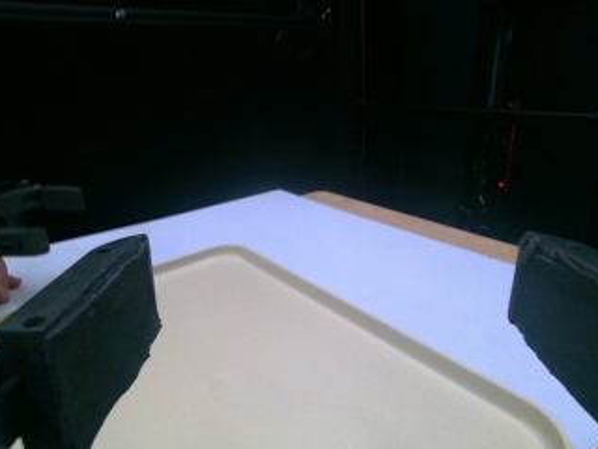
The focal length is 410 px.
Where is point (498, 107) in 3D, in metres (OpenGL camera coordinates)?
(0.954, 0.561, -1.953)

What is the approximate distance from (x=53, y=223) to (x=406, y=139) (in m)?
1.221

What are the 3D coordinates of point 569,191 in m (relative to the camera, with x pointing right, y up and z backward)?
(1.080, 0.131, -1.628)

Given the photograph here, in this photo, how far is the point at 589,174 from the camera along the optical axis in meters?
1.524

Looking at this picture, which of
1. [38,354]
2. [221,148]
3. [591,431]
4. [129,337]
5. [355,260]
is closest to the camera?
[38,354]

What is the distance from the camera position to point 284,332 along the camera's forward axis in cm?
34.1

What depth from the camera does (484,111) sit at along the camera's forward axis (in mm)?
1184

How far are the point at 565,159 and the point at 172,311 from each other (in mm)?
1778

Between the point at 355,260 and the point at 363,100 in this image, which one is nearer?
the point at 355,260

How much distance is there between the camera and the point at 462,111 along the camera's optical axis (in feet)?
4.039

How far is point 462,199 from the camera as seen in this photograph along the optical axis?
1673 mm

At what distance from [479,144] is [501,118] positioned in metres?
0.795

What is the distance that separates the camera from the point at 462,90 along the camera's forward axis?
4.747ft

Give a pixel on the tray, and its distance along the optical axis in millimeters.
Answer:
(273,365), 302 millimeters

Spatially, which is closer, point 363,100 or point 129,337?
point 129,337

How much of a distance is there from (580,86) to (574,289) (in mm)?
1709

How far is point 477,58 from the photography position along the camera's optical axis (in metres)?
1.433

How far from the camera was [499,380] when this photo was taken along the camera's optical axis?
28.3cm
